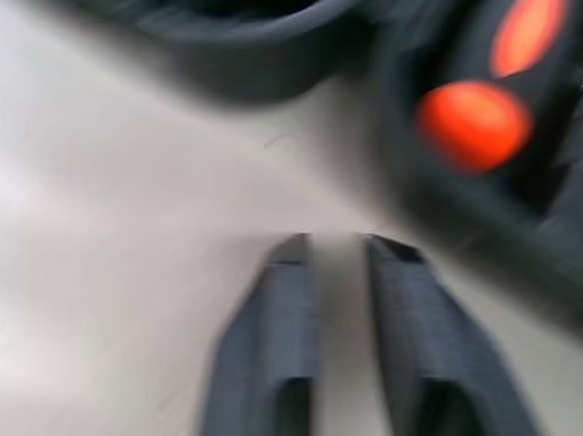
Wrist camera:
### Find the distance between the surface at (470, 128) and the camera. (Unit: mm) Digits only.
91

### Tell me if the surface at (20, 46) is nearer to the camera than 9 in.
Yes.

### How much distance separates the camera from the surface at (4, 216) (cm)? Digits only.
10.1

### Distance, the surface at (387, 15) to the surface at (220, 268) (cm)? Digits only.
6.5

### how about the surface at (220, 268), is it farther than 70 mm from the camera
Yes.

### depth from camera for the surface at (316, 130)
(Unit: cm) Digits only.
11.0

